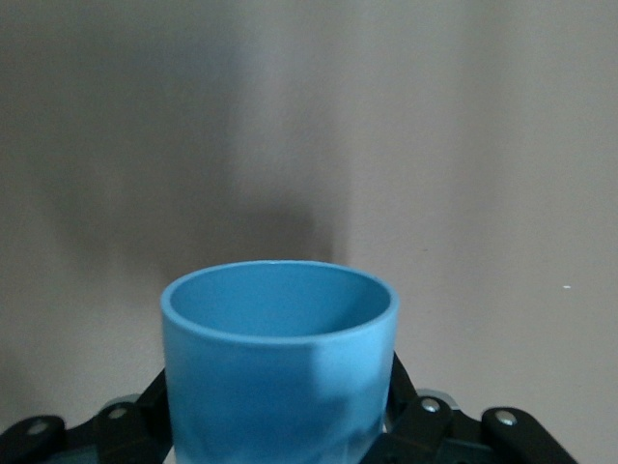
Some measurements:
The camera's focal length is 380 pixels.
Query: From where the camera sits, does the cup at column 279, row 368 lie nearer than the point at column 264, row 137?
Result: yes
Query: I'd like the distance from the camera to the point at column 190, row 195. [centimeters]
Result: 19.1 centimeters or so.
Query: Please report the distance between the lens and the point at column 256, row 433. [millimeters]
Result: I'd say 97 millimeters.
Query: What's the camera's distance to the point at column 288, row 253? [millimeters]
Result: 202 millimeters, roughly.
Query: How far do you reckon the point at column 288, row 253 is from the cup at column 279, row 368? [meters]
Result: The distance is about 0.111 meters.
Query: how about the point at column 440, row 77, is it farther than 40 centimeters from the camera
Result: no
